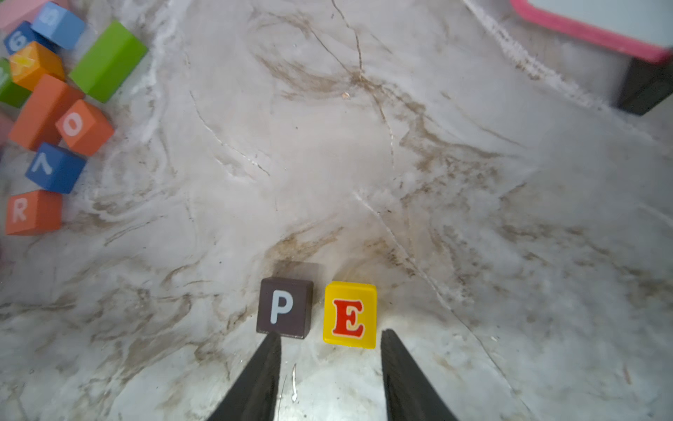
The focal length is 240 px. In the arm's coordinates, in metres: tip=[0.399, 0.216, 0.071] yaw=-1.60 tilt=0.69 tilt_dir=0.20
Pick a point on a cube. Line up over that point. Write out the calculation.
Cube: at (286, 295)
Where the gripper would land: (344, 323)
Error right in the image ≈ -0.034 m
Error up in the image ≈ 0.011 m
Image right, in the arm's axes = (cos(yaw), sin(yaw)) = (cos(-1.60), sin(-1.60)) = (-0.029, -1.000)
Image up, in the arm's axes = (-sin(yaw), cos(yaw)) = (1.000, -0.029)
Move = error right × image right + error up × image up = -0.034 × (-0.029, -1.000) + 0.011 × (1.000, -0.029) = (0.012, 0.034) m
Goal = tip + move = (0.399, 0.216) + (0.012, 0.034) = (0.411, 0.250) m
Length of the move = √(0.012² + 0.034²) = 0.036 m
Lined up already (within 0.02 m)? 0.036 ≥ 0.02, so no
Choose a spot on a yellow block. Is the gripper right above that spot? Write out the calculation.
Yellow block: at (349, 323)
Where the gripper would land: (344, 323)
Error right in the image ≈ 0.003 m
Error up in the image ≈ 0.000 m
Image right, in the arm's axes = (cos(yaw), sin(yaw)) = (cos(-1.60), sin(-1.60)) = (-0.029, -1.000)
Image up, in the arm's axes = (-sin(yaw), cos(yaw)) = (1.000, -0.029)
Move = error right × image right + error up × image up = 0.003 × (-0.029, -1.000) + 0.000 × (1.000, -0.029) = (0.000, -0.003) m
Goal = tip + move = (0.399, 0.216) + (0.000, -0.003) = (0.399, 0.213) m
Length of the move = √(0.000² + (-0.003)²) = 0.003 m
Lined up (within 0.02 m)? 0.003 < 0.02, so yes
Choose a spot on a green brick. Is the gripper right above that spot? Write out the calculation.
Green brick: at (117, 51)
Where the gripper would land: (344, 323)
Error right in the image ≈ -0.185 m
Error up in the image ≈ 0.185 m
Image right, in the arm's axes = (cos(yaw), sin(yaw)) = (cos(-1.60), sin(-1.60)) = (-0.029, -1.000)
Image up, in the arm's axes = (-sin(yaw), cos(yaw)) = (1.000, -0.029)
Move = error right × image right + error up × image up = -0.185 × (-0.029, -1.000) + 0.185 × (1.000, -0.029) = (0.190, 0.180) m
Goal = tip + move = (0.399, 0.216) + (0.190, 0.180) = (0.589, 0.396) m
Length of the move = √(0.190² + 0.180²) = 0.262 m
Lined up (within 0.02 m)? 0.262 ≥ 0.02, so no
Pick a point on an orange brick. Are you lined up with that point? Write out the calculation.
Orange brick: at (85, 127)
Where the gripper would land: (344, 323)
Error right in the image ≈ -0.204 m
Error up in the image ≈ 0.124 m
Image right, in the arm's axes = (cos(yaw), sin(yaw)) = (cos(-1.60), sin(-1.60)) = (-0.029, -1.000)
Image up, in the arm's axes = (-sin(yaw), cos(yaw)) = (1.000, -0.029)
Move = error right × image right + error up × image up = -0.204 × (-0.029, -1.000) + 0.124 × (1.000, -0.029) = (0.130, 0.200) m
Goal = tip + move = (0.399, 0.216) + (0.130, 0.200) = (0.529, 0.416) m
Length of the move = √(0.130² + 0.200²) = 0.239 m
Lined up (within 0.02 m)? 0.239 ≥ 0.02, so no
